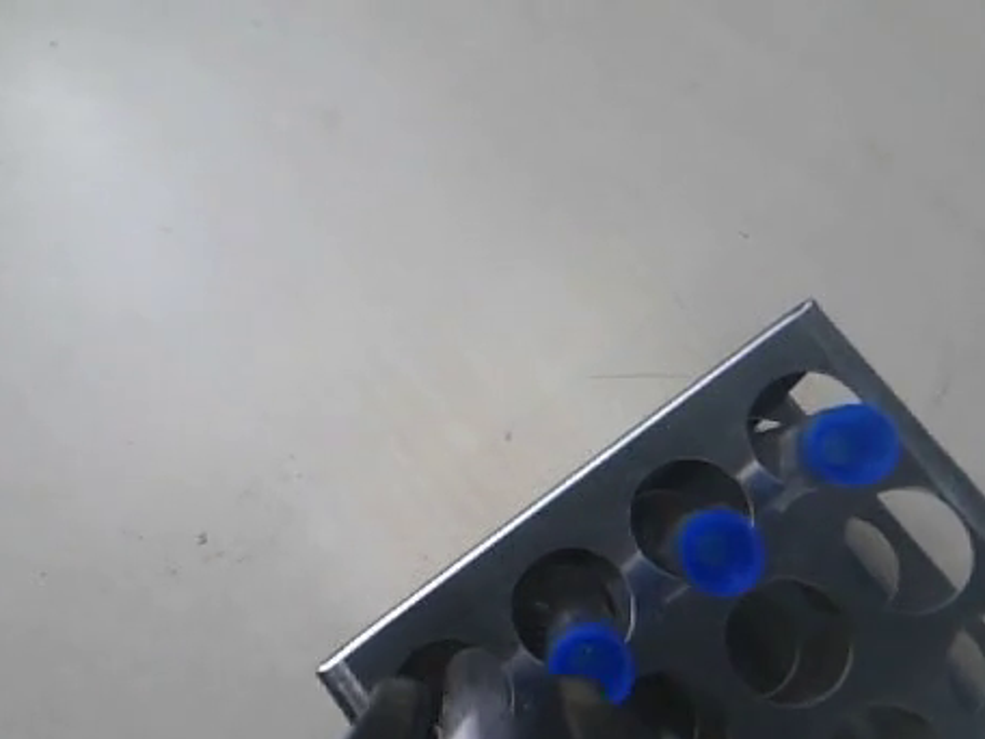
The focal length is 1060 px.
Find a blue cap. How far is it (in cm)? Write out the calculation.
Pixel: (849, 444)
Edges: (849, 405), (849, 487)
Size in the image = 487 - 405 = 82 px
Physical size ≈ 1.1 cm
Distance = focal length * physical size / size in the image = 1060 * 1.1 / 82 = 14.2 cm
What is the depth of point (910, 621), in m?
0.175
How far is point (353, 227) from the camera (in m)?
0.277
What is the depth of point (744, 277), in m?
0.269
